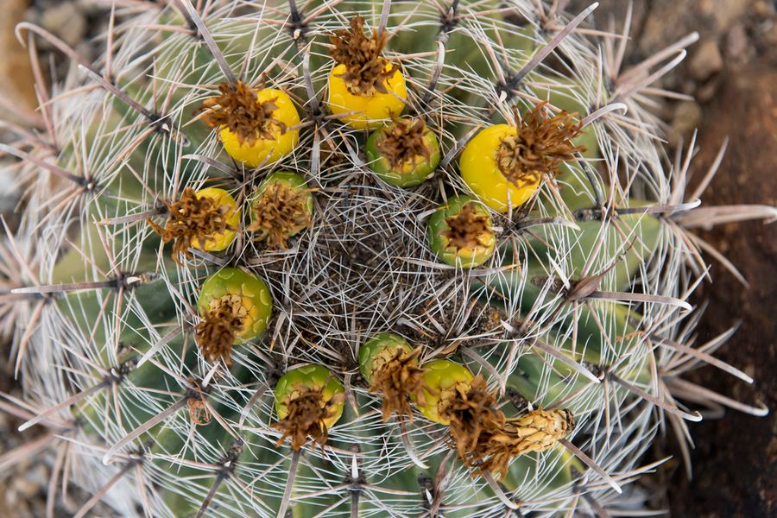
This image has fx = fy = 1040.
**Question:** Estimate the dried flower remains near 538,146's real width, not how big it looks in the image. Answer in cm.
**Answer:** 2.6 cm wide.

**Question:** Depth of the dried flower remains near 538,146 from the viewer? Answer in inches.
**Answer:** Close to 14.3 in.

